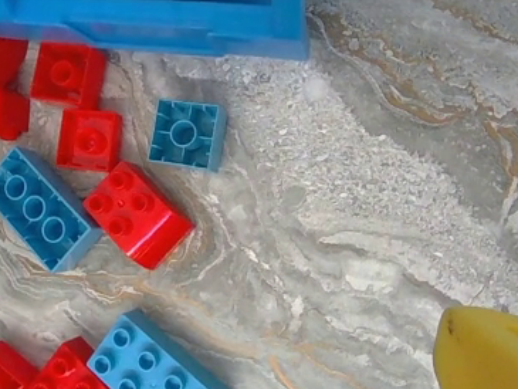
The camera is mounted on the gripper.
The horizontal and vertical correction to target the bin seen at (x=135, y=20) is 2.0 centimetres to the left and 1.0 centimetres up.
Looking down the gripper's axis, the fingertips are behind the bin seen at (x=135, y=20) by 17.6 centimetres.
